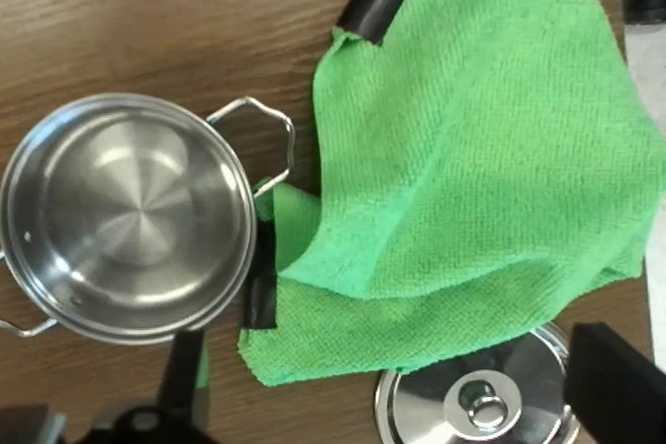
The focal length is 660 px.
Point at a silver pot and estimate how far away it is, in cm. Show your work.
Pixel: (127, 224)
Endpoints: (130, 344), (136, 95)
Size in the image = sqrt((136 - 130)^2 + (344 - 95)^2) = 249 px
True size ≈ 10.3 cm
Depth = focal length * true size / size in the image = 660 * 10.3 / 249 = 27.3 cm
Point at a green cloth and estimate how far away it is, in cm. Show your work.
Pixel: (497, 158)
Endpoints: (277, 237), (627, 72)
Size in the image = sqrt((627 - 277)^2 + (237 - 72)^2) = 387 px
True size ≈ 15.5 cm
Depth = focal length * true size / size in the image = 660 * 15.5 / 387 = 26.4 cm
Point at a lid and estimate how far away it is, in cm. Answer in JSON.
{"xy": [472, 416], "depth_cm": 31.9}
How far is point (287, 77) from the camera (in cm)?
27.7
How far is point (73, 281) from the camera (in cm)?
29.4
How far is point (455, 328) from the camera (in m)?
0.286
